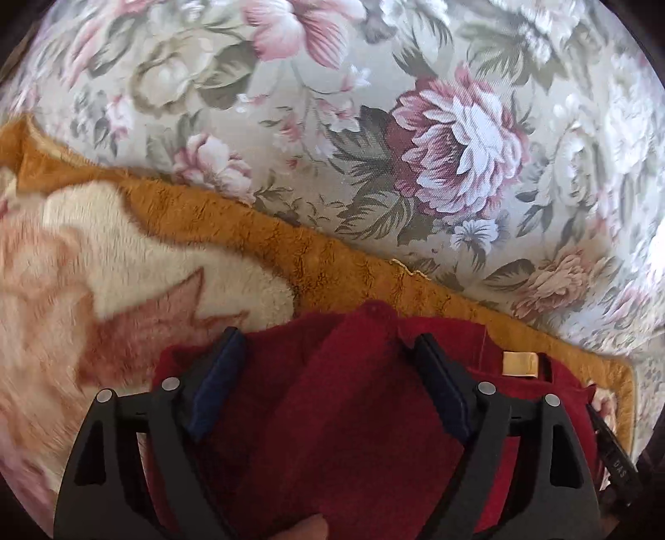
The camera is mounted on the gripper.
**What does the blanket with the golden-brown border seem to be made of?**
It seems to be made of a soft, fuzzy plush fabric.

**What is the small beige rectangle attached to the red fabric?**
It looks like a sewn-in clothing label.

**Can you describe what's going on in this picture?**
A dark red garment is held by two black gripper jaws at the bottom of the view. It lies over a plush patterned blanket with a golden-brown border. Behind it is a pale grey upholstered surface printed with pink and white flowers.

**The grey floral upholstered cushion at pixel (415, 137) and the beige neck label at pixel (519, 364): how much farther off is the second one? Report lengths in meters. Leave out the unit.**
0.030

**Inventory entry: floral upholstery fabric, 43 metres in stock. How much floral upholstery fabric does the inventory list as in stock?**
43 metres

